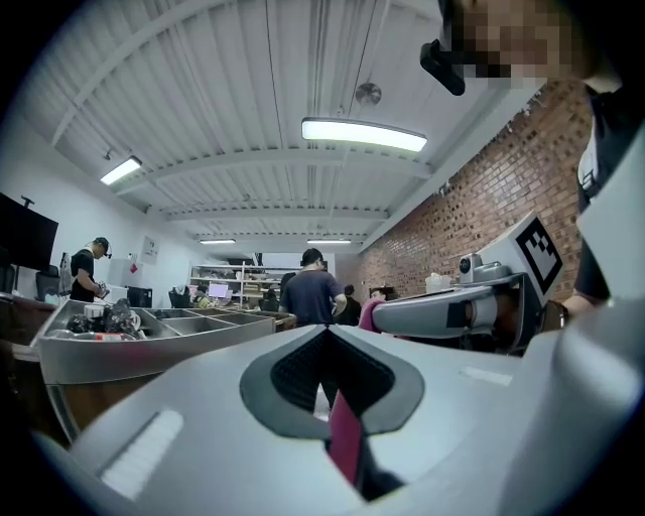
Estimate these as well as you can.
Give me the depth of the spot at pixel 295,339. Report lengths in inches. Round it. Approx. 3 inches.
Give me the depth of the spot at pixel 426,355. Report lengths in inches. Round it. Approx. 2 inches.
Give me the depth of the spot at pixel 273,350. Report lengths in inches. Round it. Approx. 3 inches.
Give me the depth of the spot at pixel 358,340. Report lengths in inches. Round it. Approx. 3 inches.
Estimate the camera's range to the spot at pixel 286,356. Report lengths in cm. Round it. Approx. 7 centimeters.
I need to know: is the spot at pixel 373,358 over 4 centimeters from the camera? Yes.
